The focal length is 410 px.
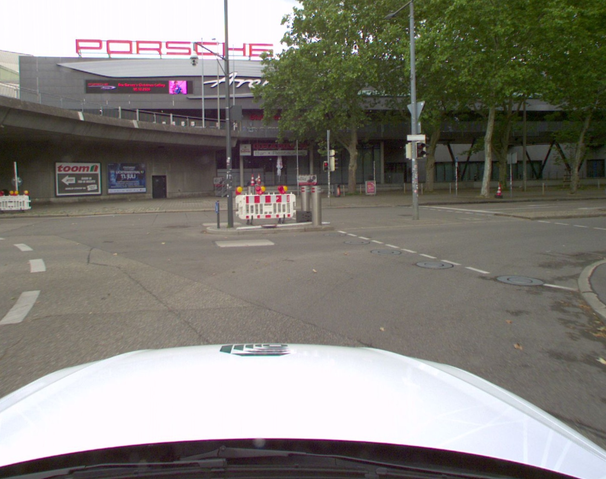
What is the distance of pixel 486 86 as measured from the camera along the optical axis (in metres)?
25.5

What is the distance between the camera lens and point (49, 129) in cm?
2446

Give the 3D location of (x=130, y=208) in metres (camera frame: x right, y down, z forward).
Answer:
(-11.07, -1.92, 25.22)

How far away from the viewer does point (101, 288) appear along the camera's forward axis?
608 cm

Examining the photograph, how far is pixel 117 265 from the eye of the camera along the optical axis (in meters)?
7.71

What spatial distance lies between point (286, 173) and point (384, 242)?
112ft

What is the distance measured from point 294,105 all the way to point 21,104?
19.7 m

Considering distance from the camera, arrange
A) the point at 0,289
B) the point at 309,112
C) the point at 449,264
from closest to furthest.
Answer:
the point at 0,289 → the point at 449,264 → the point at 309,112

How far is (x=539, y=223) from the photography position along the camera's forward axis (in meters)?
15.7

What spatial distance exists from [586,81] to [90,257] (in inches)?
1120

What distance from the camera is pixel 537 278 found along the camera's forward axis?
7.46m

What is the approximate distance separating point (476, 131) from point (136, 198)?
3501 centimetres

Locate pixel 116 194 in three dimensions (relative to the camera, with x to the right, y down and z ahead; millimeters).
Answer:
(-16228, -3806, 33927)

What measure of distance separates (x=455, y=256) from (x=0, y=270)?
898 centimetres

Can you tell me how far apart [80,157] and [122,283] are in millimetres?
29971

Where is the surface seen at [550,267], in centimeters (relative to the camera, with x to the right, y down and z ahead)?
(442, 45, 838)

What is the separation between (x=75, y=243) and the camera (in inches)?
423

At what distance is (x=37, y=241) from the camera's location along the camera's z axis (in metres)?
11.1

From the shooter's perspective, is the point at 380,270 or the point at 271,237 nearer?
the point at 380,270

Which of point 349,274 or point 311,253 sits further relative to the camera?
point 311,253

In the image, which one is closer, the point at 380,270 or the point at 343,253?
the point at 380,270

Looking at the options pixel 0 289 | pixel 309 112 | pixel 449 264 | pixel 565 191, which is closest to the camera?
pixel 0 289

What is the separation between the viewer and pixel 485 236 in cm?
1231
